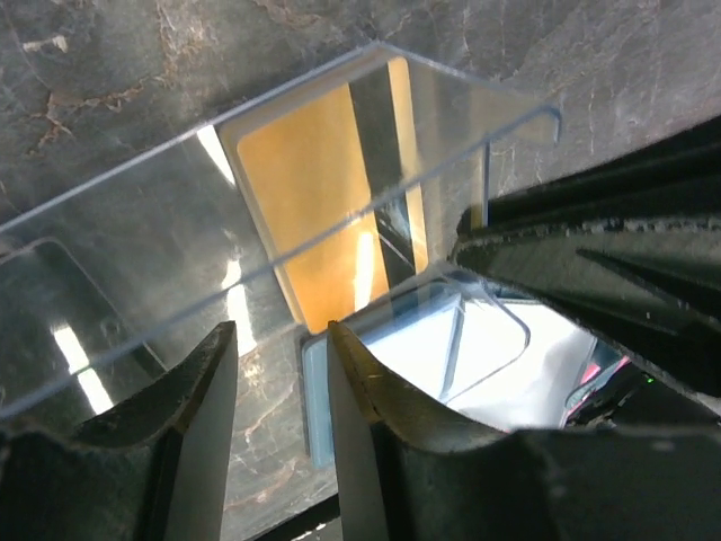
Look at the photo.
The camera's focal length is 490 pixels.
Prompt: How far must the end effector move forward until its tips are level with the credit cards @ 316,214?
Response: 4.2 cm ahead.

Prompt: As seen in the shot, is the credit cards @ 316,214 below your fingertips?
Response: No.

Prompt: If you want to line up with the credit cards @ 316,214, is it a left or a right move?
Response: Going by the photo, right.

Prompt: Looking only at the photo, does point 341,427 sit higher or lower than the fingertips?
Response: In the photo, point 341,427 appears lower than the fingertips.

